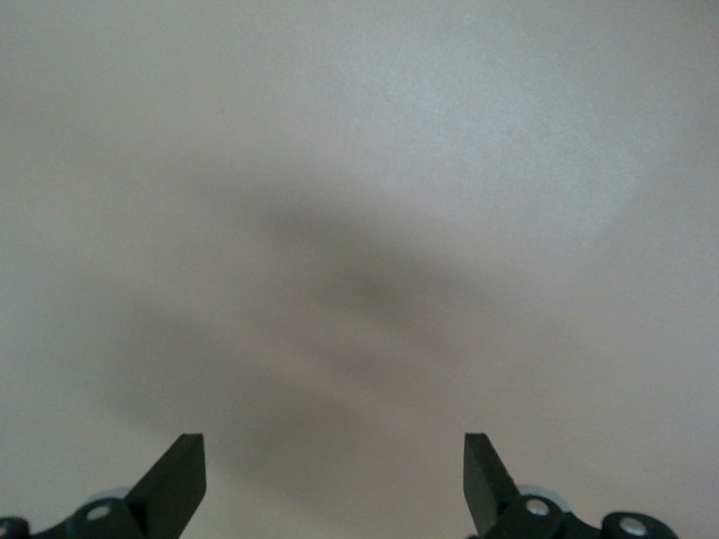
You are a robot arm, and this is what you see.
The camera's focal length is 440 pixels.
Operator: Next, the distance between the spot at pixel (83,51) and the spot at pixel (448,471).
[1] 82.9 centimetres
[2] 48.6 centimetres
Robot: 2
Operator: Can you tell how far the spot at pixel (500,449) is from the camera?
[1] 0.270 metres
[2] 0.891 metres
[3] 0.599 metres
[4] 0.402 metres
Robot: 4
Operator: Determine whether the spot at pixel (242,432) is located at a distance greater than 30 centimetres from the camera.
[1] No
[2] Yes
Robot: 2
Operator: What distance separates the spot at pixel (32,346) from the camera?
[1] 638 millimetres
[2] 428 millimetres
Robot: 2
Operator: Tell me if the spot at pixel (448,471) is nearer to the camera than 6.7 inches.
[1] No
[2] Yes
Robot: 1
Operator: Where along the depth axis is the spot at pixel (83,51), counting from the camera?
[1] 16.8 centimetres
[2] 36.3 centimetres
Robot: 2
